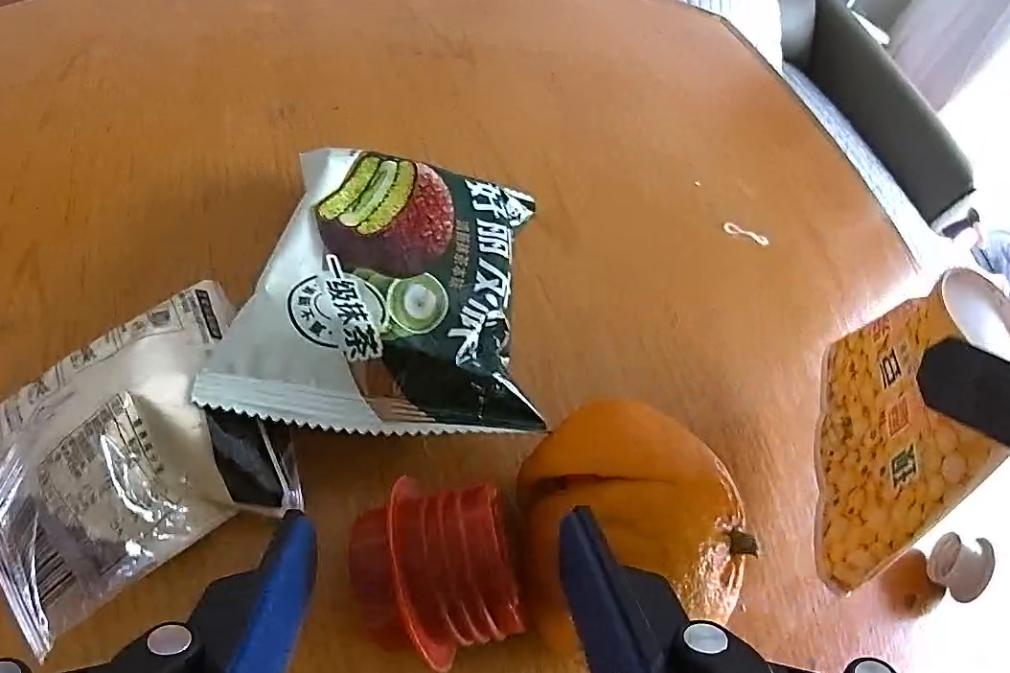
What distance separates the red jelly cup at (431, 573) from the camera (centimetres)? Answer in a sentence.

The z-distance from the camera to the red jelly cup at (431, 573) is 11.7 centimetres.

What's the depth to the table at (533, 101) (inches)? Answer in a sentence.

The camera sees the table at (533, 101) at a depth of 10.2 inches.

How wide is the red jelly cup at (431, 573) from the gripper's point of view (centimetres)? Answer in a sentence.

For the red jelly cup at (431, 573), the width is 3.5 centimetres.

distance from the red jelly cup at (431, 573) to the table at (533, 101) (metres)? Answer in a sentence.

In the real scene, the red jelly cup at (431, 573) and the table at (533, 101) are separated by 0.232 metres, point to point.

